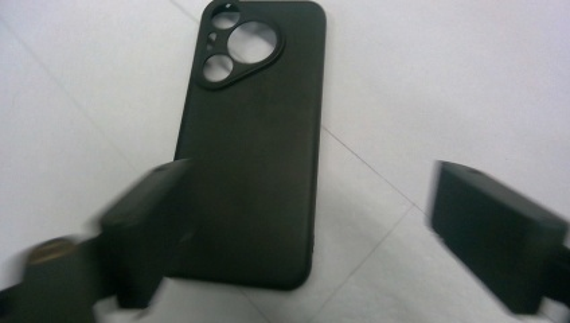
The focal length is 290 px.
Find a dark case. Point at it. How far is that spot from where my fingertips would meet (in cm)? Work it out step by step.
Where the fingertips would meet: at (307, 178), depth: about 11.2 cm
Dark case: at (250, 128), depth: about 16.0 cm
Ahead = object depth - fingertip depth = 16.0 - 11.2 = 4.8 cm
Right of the fingertips: about -2.7 cm
Down from the fingertips: about -2.4 cm
Straight-line distance = sqrt(ahead^2 + right^2 + down^2) = sqrt(4.8^2 + (-2.7)^2 + (-2.4)^2) = 6.0 cm
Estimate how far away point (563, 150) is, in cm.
15.1
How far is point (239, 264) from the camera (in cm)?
14.3
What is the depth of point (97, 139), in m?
0.176
